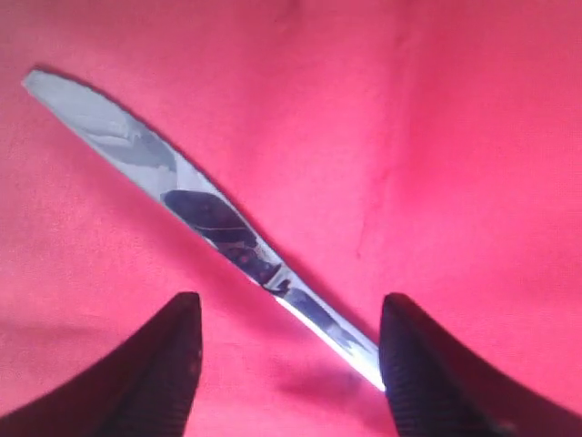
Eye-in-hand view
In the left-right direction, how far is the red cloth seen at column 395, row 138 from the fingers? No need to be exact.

Right: 3 cm.

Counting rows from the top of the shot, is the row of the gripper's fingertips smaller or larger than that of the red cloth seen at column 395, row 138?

Larger.

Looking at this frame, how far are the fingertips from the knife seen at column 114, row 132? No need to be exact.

About 8 cm.

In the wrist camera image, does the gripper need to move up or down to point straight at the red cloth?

Up.

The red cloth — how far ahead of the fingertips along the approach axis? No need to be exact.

About 5 cm.

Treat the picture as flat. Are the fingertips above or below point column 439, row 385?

Above.

